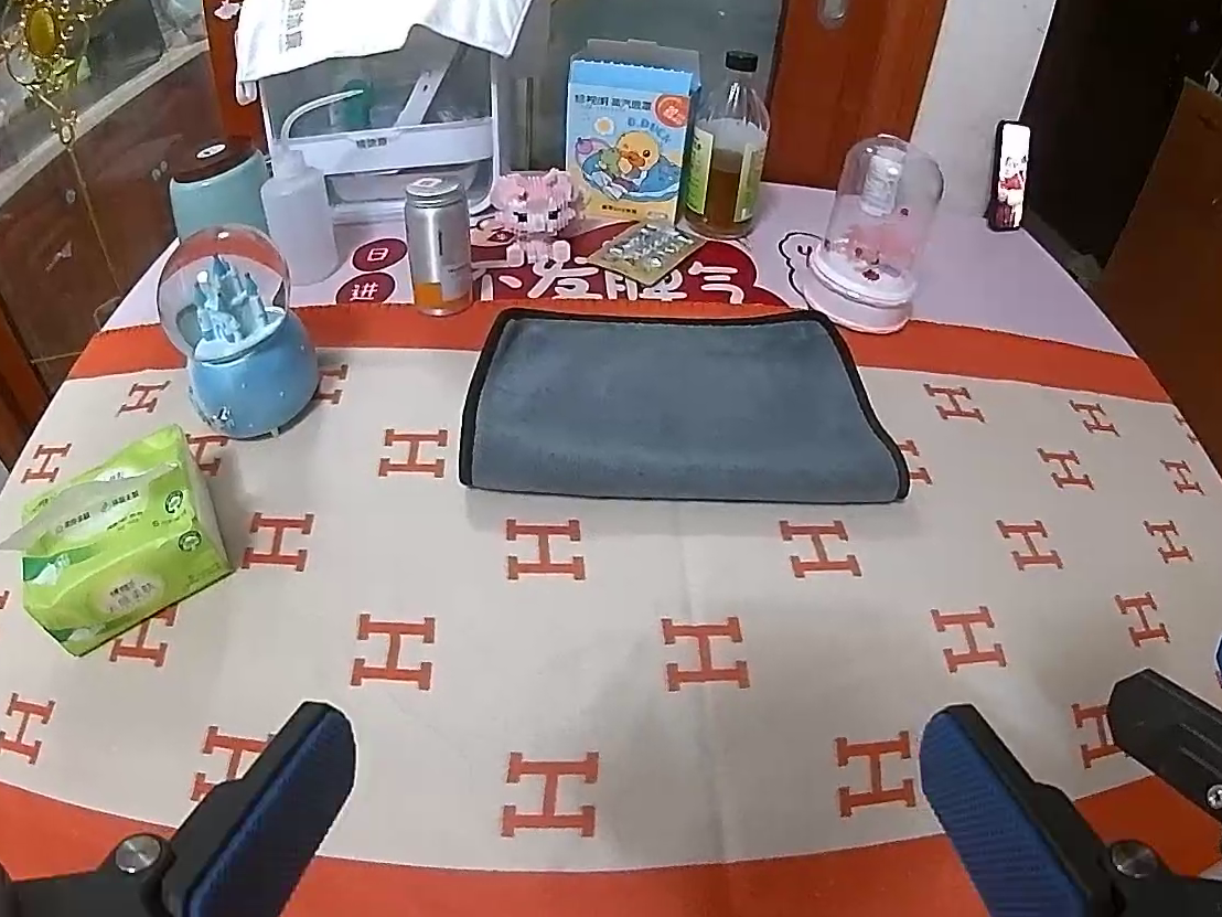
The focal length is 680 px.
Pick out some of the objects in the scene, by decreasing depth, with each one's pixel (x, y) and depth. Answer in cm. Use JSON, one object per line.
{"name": "pill blister pack", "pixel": [645, 254], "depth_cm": 62.5}
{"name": "brown liquid bottle", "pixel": [724, 173], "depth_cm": 60.4}
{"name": "blue cartoon duck box", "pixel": [630, 110], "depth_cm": 57.8}
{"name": "pink plush toy", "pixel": [535, 208], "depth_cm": 56.9}
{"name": "pink glass dome lamp", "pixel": [864, 275], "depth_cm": 55.7}
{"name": "gray folded towel", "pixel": [776, 408], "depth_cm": 48.5}
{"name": "teal cylindrical container", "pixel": [218, 182], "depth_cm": 48.5}
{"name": "silver beverage can", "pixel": [437, 219], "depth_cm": 48.3}
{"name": "blue snow globe", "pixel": [223, 295], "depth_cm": 38.4}

